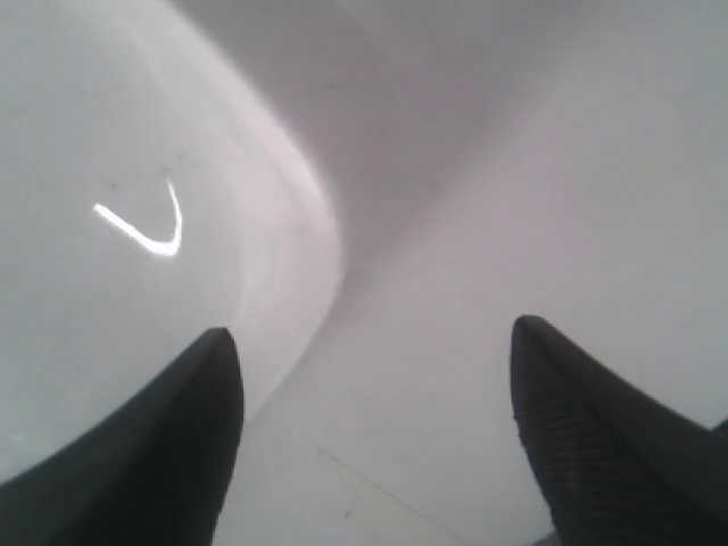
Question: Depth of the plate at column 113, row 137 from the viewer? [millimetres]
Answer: 168mm

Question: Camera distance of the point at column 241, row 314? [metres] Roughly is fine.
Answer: 0.18m

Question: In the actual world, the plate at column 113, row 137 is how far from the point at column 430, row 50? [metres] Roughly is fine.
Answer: 0.10m

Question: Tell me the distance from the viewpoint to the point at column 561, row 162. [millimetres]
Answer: 155mm

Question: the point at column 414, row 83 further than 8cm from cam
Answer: yes

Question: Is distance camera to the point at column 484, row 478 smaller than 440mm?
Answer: yes

